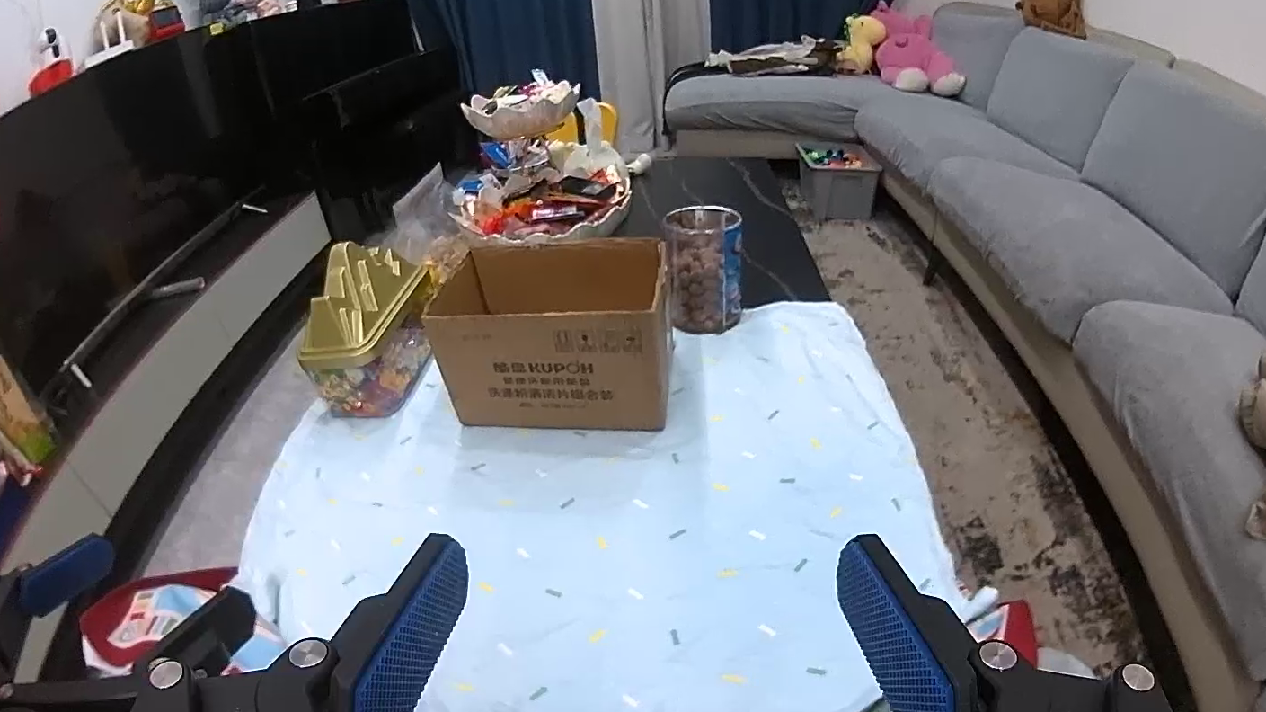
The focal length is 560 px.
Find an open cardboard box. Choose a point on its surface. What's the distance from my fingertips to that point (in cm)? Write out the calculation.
Where the fingertips would meet: at (657, 537), depth ≈ 12.9 cm
Open cardboard box: at (560, 342), depth ≈ 51.3 cm
Forward = object depth - fingertip depth = 51.3 - 12.9 = 38.4 cm
Right of the fingertips ≈ -8.8 cm
Down from the fingertips ≈ -7.6 cm
Straight-line distance = √(forward² + right² + down²) = √(38.4² + (-8.8)² + (-7.6)²) = 40.1 cm
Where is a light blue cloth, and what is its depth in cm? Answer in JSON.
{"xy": [609, 530], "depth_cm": 49.1}
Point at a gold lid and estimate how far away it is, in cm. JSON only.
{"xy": [367, 342], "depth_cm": 58.1}
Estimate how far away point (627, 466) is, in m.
0.55
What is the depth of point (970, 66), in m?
1.84
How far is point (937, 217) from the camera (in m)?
1.37
